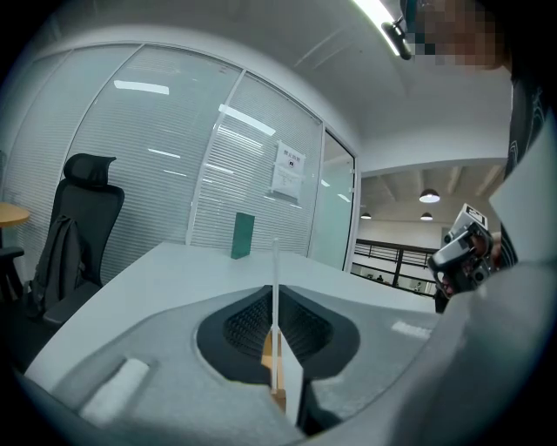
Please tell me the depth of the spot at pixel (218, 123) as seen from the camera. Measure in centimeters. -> 80.2 cm or so.
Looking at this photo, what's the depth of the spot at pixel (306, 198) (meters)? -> 1.300 m or so.
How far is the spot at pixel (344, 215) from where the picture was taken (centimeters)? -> Approximately 179.1 cm.
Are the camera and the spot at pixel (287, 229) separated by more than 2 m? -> No
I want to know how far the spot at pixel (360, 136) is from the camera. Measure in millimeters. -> 2032 mm.
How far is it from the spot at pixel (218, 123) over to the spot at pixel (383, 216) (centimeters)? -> It's about 607.5 cm.
